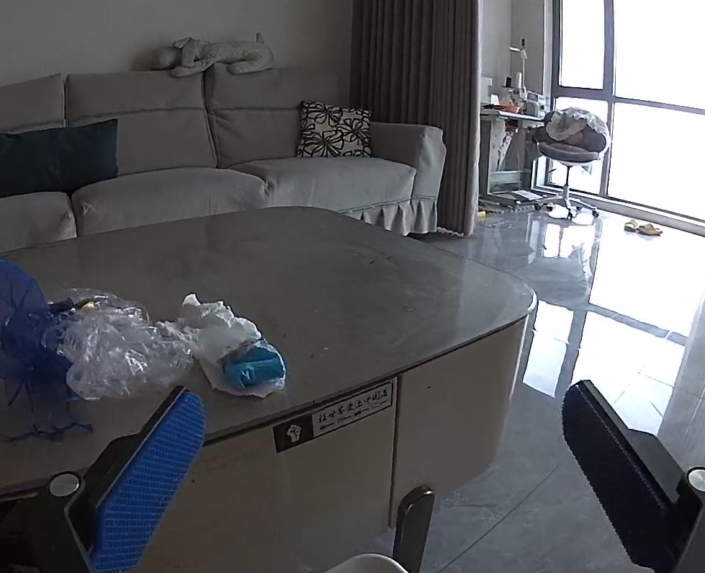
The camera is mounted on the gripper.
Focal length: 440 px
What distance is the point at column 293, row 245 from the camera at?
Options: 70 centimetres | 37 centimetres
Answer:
70 centimetres
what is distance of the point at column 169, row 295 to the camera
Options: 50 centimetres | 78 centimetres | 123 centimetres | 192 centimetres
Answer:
50 centimetres
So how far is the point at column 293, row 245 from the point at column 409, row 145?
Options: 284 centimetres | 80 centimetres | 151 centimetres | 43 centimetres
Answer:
151 centimetres
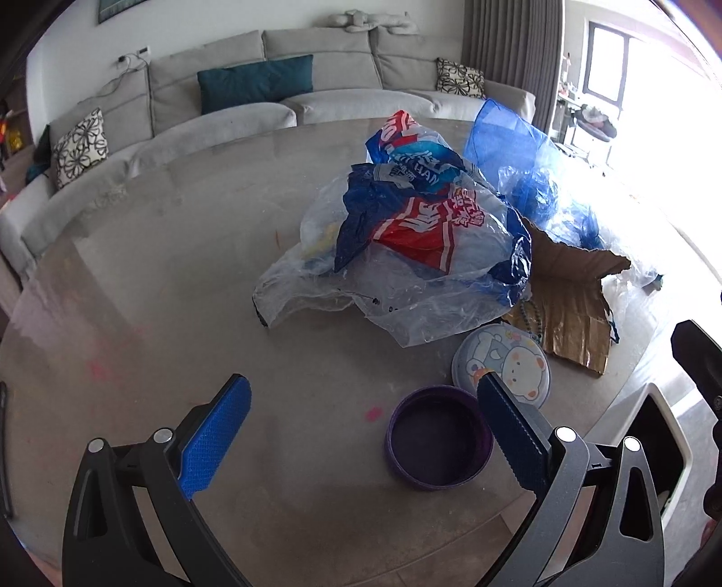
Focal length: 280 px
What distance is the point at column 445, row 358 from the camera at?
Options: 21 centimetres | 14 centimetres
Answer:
14 centimetres
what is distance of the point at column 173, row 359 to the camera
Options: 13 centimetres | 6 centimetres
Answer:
13 centimetres
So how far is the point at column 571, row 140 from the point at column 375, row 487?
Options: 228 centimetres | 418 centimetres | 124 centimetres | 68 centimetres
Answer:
418 centimetres
